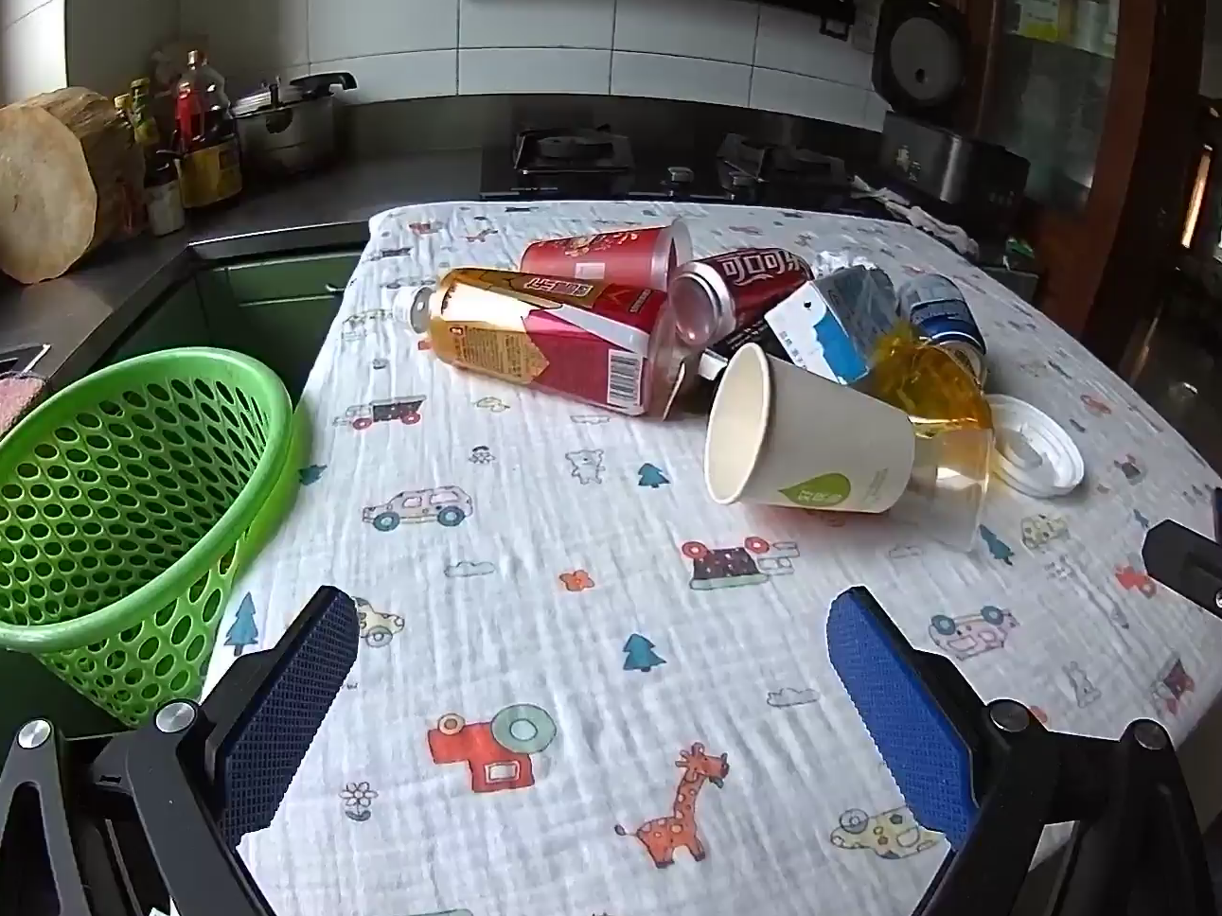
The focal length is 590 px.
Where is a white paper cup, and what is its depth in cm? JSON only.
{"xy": [795, 437], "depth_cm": 22.2}
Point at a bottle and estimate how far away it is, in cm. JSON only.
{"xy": [206, 126], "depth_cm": 70.8}
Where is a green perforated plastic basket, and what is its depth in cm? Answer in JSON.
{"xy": [106, 527], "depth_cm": 35.6}
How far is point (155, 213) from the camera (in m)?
0.678
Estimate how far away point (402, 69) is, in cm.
100.9
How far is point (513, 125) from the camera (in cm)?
111.7
